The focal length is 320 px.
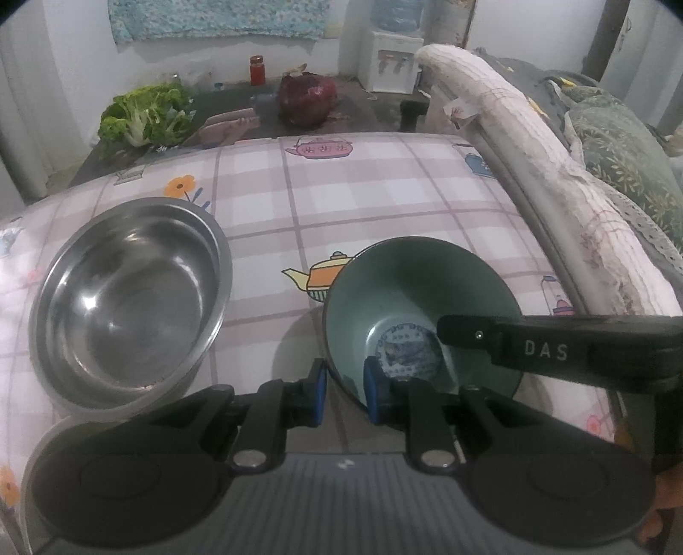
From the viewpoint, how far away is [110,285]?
0.205 metres

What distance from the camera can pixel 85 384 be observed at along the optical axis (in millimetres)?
152

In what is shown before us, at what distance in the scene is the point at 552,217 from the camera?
0.288 metres

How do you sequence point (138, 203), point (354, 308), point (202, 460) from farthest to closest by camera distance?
point (138, 203), point (354, 308), point (202, 460)

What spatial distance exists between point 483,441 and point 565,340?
6.0 cm

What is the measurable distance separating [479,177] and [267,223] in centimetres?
24.2

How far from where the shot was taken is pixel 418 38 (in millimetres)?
1206

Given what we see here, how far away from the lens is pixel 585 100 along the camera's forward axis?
0.387 m

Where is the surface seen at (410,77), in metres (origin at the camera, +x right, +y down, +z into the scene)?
(0.366, -1.164, 1.428)

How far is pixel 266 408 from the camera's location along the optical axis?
3.24 inches

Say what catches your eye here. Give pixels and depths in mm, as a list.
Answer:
- green enamel bowl [410, 295]: 197 mm
- steel bowl [128, 299]: 203 mm
- dark red bag [307, 98]: 393 mm
- table [384, 205]: 284 mm
- red jar [257, 71]: 1337 mm
- padded bed rail [555, 192]: 276 mm

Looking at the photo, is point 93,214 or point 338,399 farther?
point 93,214

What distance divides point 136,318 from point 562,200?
407 mm

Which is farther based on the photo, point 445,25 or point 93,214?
point 445,25

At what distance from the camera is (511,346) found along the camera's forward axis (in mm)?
123

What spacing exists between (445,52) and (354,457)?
2.162ft

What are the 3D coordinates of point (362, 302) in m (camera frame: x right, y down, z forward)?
(0.011, 0.007, 0.187)

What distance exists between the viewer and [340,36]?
4.459ft
